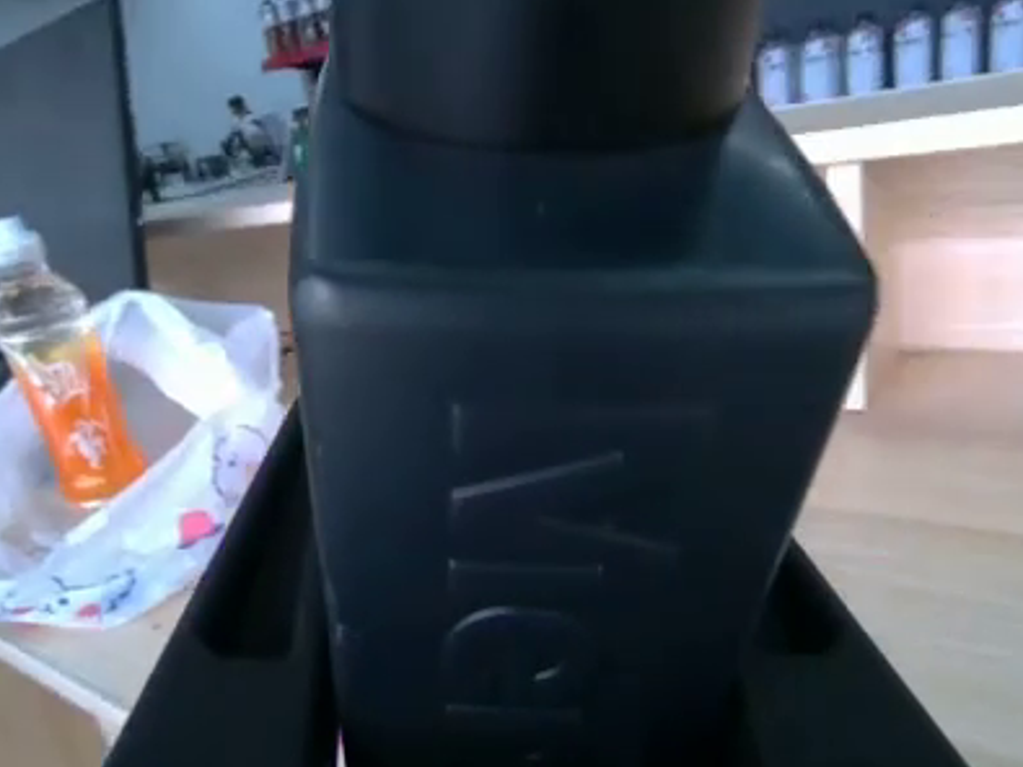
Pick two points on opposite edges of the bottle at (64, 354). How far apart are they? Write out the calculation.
Actual span ≈ 6.4 cm
Edge pixels: (14, 376), (100, 339)
Span in the image = √((100 - 14)² + (376 - 339)²) = 94 px
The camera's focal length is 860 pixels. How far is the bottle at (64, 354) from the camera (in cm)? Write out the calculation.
Depth = focal length × actual span / span in the image = 860 × 6.4 / 94 = 58.6 cm
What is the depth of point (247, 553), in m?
0.09
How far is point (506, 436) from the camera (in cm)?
5.5
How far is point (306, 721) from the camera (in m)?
0.07
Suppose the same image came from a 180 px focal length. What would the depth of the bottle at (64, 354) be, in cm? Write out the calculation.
Depth = focal length × actual span / span in the image = 180 × 6.4 / 94 = 12.3 cm
